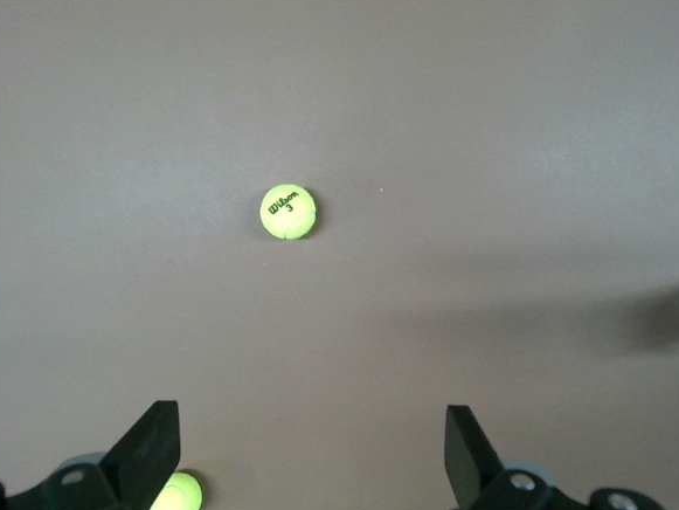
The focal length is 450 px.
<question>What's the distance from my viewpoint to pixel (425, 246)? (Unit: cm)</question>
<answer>~60.5cm</answer>
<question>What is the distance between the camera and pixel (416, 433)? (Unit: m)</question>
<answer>~0.628m</answer>
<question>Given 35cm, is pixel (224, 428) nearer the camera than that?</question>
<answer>No</answer>
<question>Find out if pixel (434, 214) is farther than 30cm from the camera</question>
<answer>Yes</answer>
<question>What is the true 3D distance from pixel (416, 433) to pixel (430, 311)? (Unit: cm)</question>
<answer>~17.3cm</answer>
